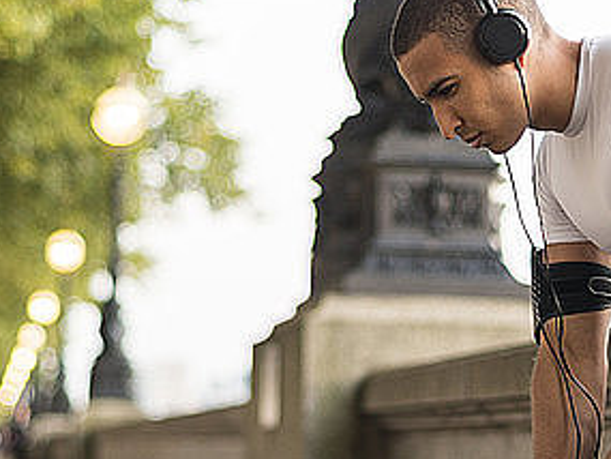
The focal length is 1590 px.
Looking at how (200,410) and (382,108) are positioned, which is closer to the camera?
(382,108)

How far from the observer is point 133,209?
29.2m

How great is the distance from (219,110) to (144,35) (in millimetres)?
5632

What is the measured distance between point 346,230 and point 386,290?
0.45 meters

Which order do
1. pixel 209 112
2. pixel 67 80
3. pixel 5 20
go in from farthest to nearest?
pixel 209 112, pixel 67 80, pixel 5 20

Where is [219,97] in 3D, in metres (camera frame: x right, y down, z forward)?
(-1.53, -2.35, 28.36)

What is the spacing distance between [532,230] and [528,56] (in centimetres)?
53

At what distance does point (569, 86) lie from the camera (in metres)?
2.71

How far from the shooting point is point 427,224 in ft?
21.2

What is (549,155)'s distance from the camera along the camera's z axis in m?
2.90

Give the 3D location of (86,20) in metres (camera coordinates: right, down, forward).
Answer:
(-2.93, -2.80, 21.35)

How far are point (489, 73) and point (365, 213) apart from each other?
3.98 metres

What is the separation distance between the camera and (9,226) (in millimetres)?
27397

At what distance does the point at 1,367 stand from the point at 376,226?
246 feet

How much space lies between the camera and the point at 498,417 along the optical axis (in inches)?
194

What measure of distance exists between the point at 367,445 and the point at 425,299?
65 cm

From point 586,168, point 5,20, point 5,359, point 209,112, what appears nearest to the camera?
point 586,168

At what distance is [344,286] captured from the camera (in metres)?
6.41

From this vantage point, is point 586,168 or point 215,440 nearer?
point 586,168

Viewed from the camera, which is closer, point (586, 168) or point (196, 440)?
point (586, 168)

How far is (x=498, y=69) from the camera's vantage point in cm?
266

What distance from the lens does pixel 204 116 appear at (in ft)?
92.2

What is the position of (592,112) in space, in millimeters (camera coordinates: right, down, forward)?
(484, -197, 2676)
